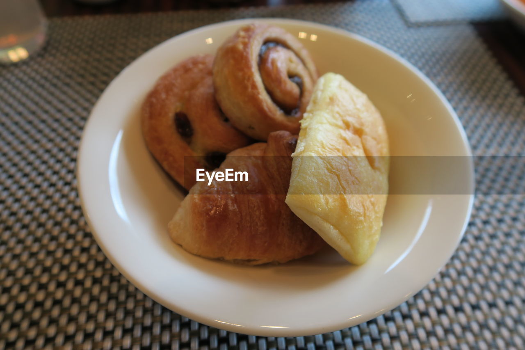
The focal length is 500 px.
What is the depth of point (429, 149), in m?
0.267
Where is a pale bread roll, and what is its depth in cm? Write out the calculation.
Pixel: (339, 177)
Opposite edges: (336, 74), (348, 260)
Size in the image = √((348 - 336)² + (260 - 74)²) = 186 px
Physical size ≈ 9.0 cm
Depth = focal length · physical size / size in the image = 500 · 9.0 / 186 = 24.2 cm
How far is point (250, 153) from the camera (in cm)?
26.5
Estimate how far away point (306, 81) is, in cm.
30.2
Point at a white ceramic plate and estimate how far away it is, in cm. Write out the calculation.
Pixel: (295, 284)
Opposite edges: (84, 202), (471, 199)
Size in the image = √((471 - 84)² + (202 - 199)²) = 387 px
Physical size ≈ 18.9 cm
Depth = focal length · physical size / size in the image = 500 · 18.9 / 387 = 24.4 cm
